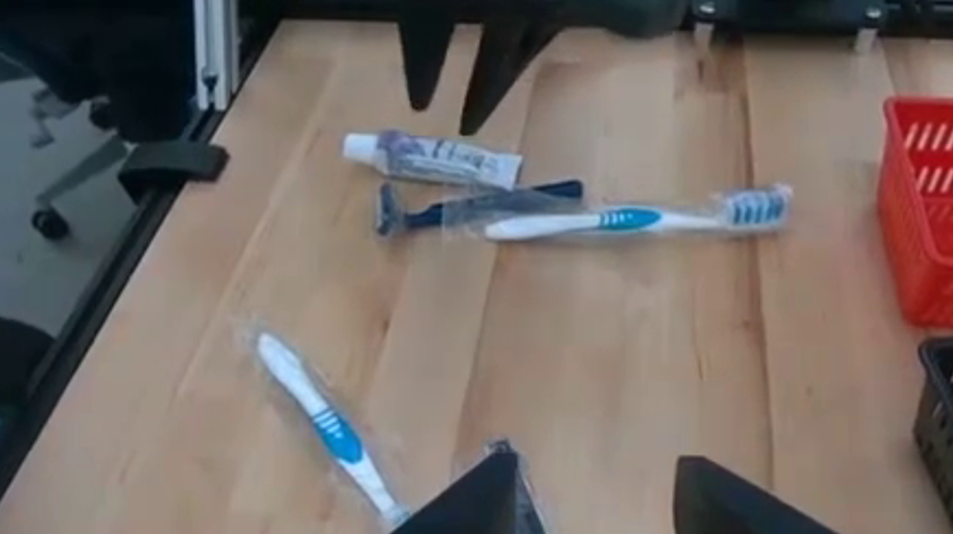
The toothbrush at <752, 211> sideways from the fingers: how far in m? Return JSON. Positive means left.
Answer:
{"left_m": -0.096}
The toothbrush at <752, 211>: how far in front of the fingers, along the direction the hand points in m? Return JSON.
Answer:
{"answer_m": 0.276}
